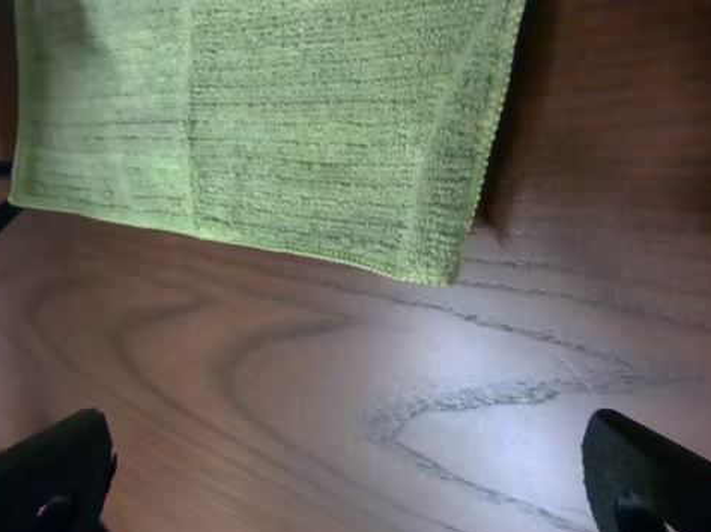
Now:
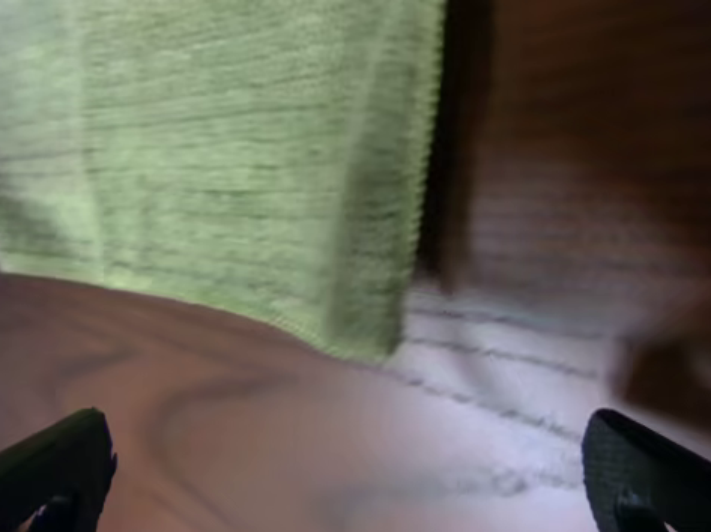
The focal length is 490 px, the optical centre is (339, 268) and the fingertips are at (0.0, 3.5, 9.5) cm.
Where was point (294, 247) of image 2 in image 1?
[375, 207]
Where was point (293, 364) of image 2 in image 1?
[364, 305]
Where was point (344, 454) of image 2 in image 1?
[402, 377]
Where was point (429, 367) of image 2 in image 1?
[483, 304]
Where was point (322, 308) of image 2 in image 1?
[398, 250]
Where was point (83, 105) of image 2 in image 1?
[190, 84]
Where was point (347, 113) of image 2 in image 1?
[433, 107]
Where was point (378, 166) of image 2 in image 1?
[457, 143]
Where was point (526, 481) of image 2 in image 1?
[557, 389]
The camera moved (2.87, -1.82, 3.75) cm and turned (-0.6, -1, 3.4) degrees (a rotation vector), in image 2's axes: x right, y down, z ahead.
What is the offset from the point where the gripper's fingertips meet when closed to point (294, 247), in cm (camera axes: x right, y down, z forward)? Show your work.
Same point in image 1: (375, 207)
Lens distortion: small
With the camera's turn undone = (375, 207) rotated by (0.6, 1, -3.4) degrees = (380, 199)
Parallax in x = 380 − 294 = 86 px
Pixels from centre = 380 − 339 = 41 px
Depth = (focal length × move right − pixels from centre × move ahead) ÷ parallax = (490 × 2.87 − 41 × 3.75) ÷ 86 = (1406.3 − 153.75) ÷ 86 = 1252.55 ÷ 86 = 14.6 cm
Right of the camera = (x − centre x) × depth ÷ focal length = (294 − 339) × 14.6 ÷ 490 = -1.3 cm
Down from the camera = (y − centre y) × depth ÷ focal length = (247 − 268) × 14.6 ÷ 490 = -0.6 cm
Offset = (right, down, depth) − fingertips = (-1.3, -0.6, 14.6) − (0.0, 3.5, 9.5) = (-1.3, -4.1, 5.1) cm
Between the fingers? no
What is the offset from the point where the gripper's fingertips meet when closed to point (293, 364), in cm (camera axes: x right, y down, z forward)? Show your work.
Same point in image 1: (364, 305)
Lens distortion: small
With the camera's turn undone = (364, 305) rotated by (0.6, 1, -3.4) degrees = (375, 298)
Parallax in x = 375 − 293 = 82 px
Pixels from centre = 375 − 339 = 36 px
Depth = (focal length × move right − pixels from centre × move ahead) ÷ parallax = (490 × 2.87 − 36 × 3.75) ÷ 82 = (1406.3 − 135) ÷ 82 = 1271.3 ÷ 82 = 15.5 cm
Right of the camera = (x − centre x) × depth ÷ focal length = (293 − 339) × 15.5 ÷ 490 = -1.5 cm
Down from the camera = (y − centre y) × depth ÷ focal length = (364 − 268) × 15.5 ÷ 490 = 3.0 cm
Offset = (right, down, depth) − fingertips = (-1.5, 3.0, 15.5) − (0.0, 3.5, 9.5) = (-1.5, -0.5, 6.0) cm
Between the fingers? no
